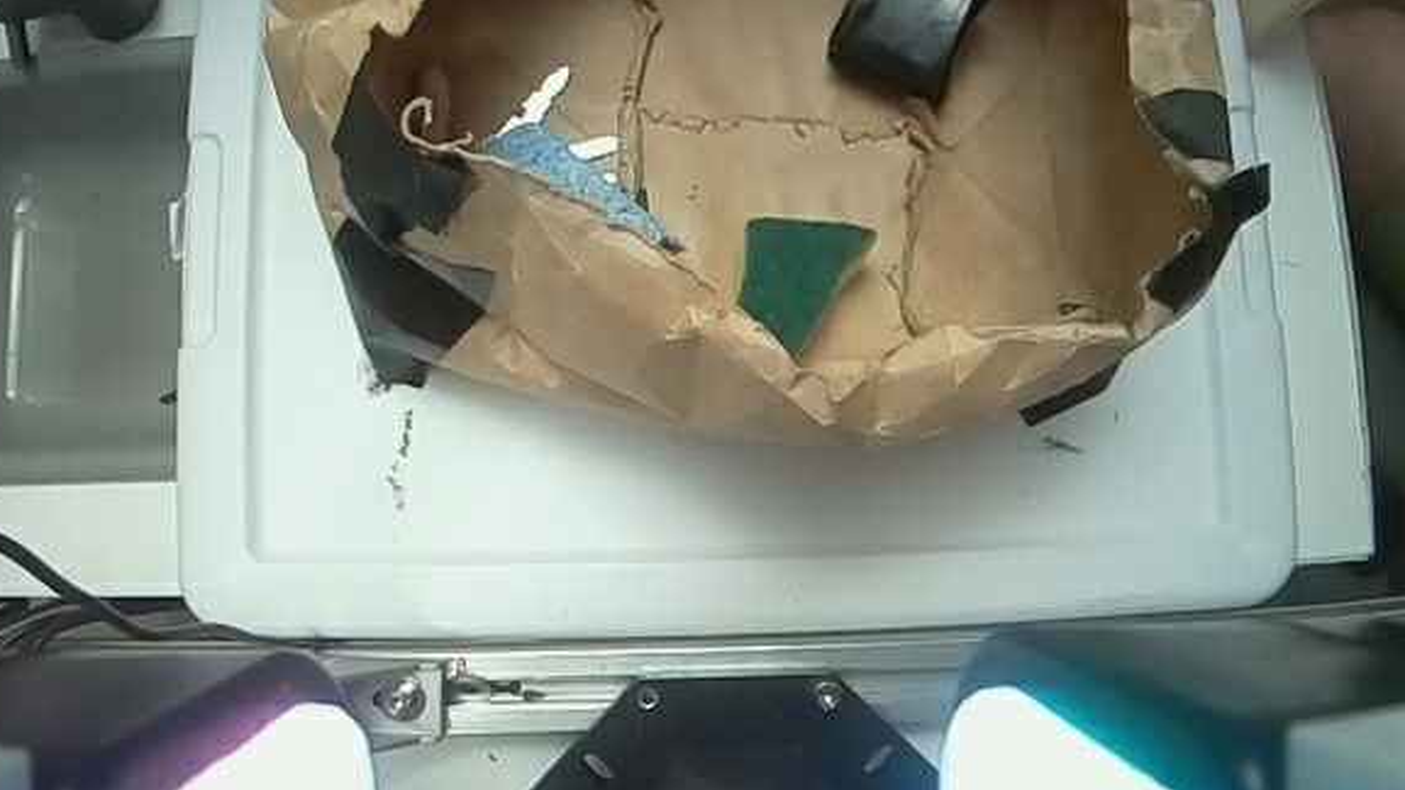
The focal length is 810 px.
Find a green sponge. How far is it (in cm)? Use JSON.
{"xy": [803, 274], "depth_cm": 27.1}
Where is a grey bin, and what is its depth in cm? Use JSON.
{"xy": [32, 274], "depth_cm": 32.2}
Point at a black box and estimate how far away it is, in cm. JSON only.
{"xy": [911, 13], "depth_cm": 27.5}
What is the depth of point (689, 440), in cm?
29.0
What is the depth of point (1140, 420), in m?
0.29
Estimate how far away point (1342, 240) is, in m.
0.29
